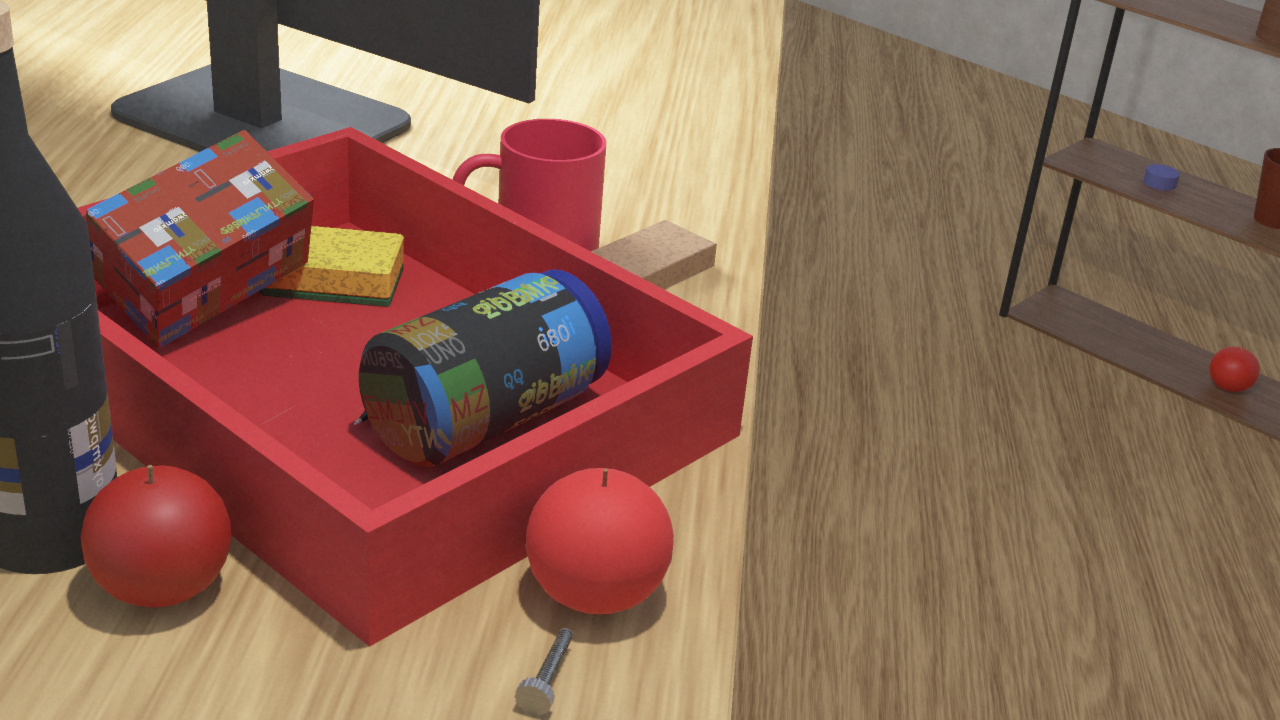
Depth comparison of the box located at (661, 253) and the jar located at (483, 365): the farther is the box.
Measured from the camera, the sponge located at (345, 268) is 108.9 cm away.
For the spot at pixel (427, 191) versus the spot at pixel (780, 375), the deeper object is the spot at pixel (780, 375).
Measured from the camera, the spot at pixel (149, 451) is 91.7 cm away.
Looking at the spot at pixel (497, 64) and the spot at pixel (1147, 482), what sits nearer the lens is the spot at pixel (497, 64).
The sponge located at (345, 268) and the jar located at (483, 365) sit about 21.8 cm from each other.
